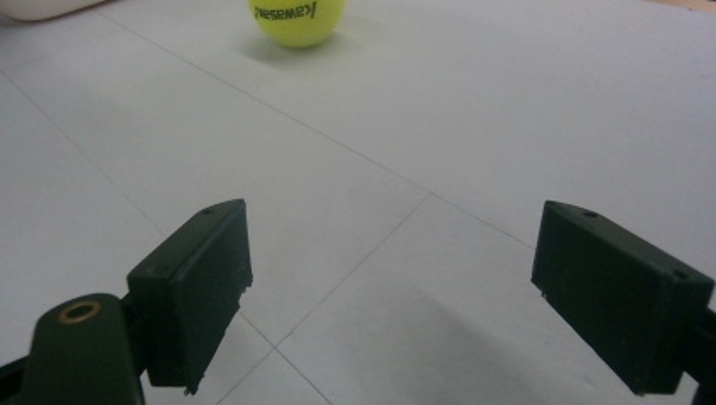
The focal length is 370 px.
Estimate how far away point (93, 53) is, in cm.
27.7
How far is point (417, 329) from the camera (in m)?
0.125
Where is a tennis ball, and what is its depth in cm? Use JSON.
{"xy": [299, 21], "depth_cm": 23.7}
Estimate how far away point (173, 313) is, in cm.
6.3
